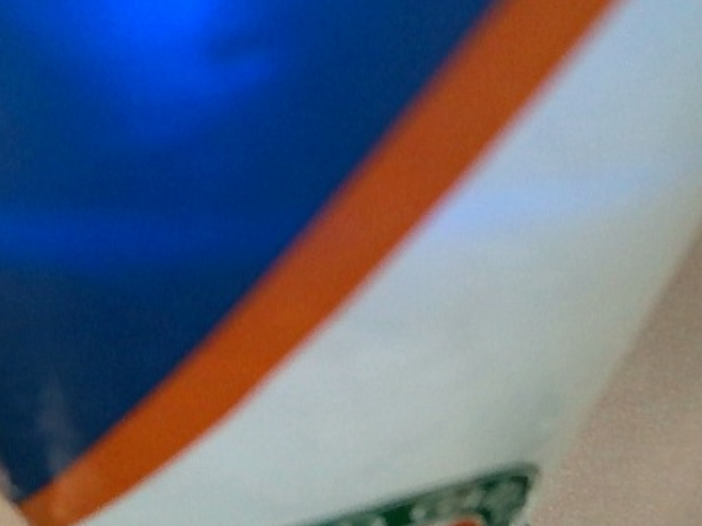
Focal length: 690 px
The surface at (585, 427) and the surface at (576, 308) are 139 millimetres apart.
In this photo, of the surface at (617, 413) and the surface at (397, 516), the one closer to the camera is the surface at (397, 516).
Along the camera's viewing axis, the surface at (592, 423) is 194 millimetres out.
